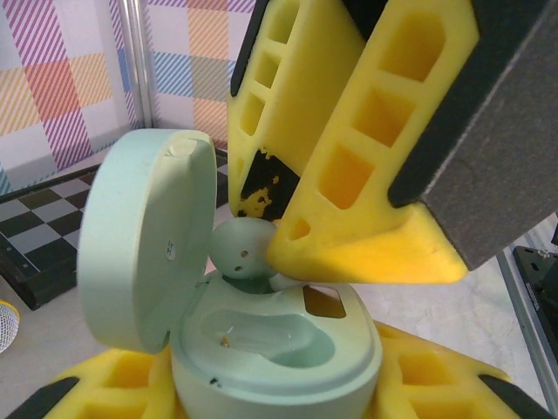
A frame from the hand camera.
- I need to know which of the spot at <168, 94> and the spot at <398, 362> is farther from the camera. Answer in a sentence.
- The spot at <168, 94> is further away.
- From the camera's point of view, is the spot at <299, 341> or the spot at <106, 150> farther away? Answer in a sentence.
- My answer is the spot at <106, 150>.
- For this image, determine the depth of the spot at <289, 128>. Tell me briefly.
- Roughly 3.3 inches.
- What depth does the camera see the spot at <409, 36> at? Tell me briefly.
- Roughly 2.0 inches.
- How far does the spot at <155, 69> lie from the point of view of this shot? Answer in a sentence.
- The depth is 30.0 inches.
- what is distance between the spot at <299, 341> and the spot at <398, 362>
Answer in a sentence.
- My estimate is 0.8 inches.
